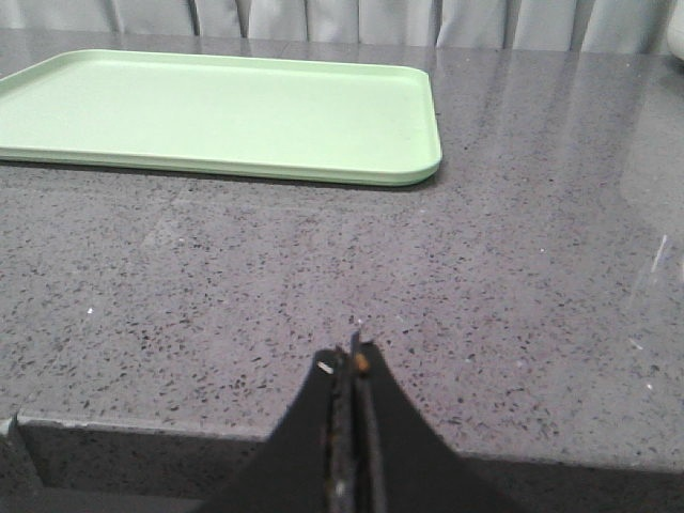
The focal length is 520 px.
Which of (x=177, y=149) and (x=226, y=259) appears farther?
(x=177, y=149)

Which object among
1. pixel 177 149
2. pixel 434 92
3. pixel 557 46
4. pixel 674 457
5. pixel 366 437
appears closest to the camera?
pixel 366 437

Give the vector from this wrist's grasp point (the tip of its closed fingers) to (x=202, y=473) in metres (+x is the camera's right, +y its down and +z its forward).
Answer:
(-0.049, 0.046, 0.064)

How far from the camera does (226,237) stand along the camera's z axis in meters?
0.279

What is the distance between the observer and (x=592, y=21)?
0.681 meters

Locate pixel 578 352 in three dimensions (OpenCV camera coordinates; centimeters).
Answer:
(9.6, 4.3, 21.2)

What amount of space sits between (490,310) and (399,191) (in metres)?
0.120

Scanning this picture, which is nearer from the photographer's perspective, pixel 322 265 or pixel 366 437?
pixel 366 437

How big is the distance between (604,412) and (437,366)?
5.9 cm

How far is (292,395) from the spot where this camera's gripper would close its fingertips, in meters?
0.078

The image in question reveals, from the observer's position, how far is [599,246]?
0.281m

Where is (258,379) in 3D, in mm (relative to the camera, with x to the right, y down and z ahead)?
(-30, 50, 194)

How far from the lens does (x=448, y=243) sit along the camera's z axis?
0.280 meters

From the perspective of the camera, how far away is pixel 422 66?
0.614 m

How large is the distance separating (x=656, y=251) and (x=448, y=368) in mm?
152

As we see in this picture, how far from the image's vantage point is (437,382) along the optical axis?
0.196 metres

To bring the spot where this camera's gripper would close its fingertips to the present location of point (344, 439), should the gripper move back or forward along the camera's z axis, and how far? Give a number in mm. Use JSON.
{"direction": "back", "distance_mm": 29}

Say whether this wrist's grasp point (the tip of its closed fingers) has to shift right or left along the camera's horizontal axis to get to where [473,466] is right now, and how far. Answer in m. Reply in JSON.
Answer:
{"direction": "right", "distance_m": 0.041}

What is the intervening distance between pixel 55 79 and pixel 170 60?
0.370 feet

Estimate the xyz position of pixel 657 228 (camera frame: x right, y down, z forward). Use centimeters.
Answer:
(18.0, -0.9, 30.0)

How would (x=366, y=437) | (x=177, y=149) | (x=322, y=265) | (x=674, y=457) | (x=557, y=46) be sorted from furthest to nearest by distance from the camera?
(x=557, y=46) > (x=177, y=149) > (x=322, y=265) > (x=674, y=457) > (x=366, y=437)

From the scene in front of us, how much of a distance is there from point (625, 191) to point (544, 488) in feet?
0.759

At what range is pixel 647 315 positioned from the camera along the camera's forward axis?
232 millimetres

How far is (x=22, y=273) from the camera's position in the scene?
247 millimetres

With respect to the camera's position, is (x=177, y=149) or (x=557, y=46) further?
(x=557, y=46)

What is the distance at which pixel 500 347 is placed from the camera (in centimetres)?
21.2

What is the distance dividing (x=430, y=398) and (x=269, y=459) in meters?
0.126
